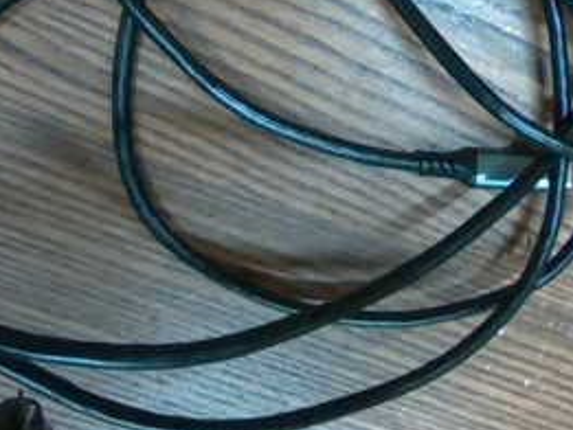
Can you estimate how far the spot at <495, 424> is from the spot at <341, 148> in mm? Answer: About 99 millimeters
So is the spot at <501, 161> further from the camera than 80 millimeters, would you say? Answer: Yes
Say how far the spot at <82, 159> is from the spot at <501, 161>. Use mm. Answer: About 112 millimeters
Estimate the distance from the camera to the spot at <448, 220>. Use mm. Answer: About 199 millimeters
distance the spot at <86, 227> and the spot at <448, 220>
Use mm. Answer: About 98 millimeters
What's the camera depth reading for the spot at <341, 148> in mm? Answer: About 190 millimeters
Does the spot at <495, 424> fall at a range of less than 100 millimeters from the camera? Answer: No
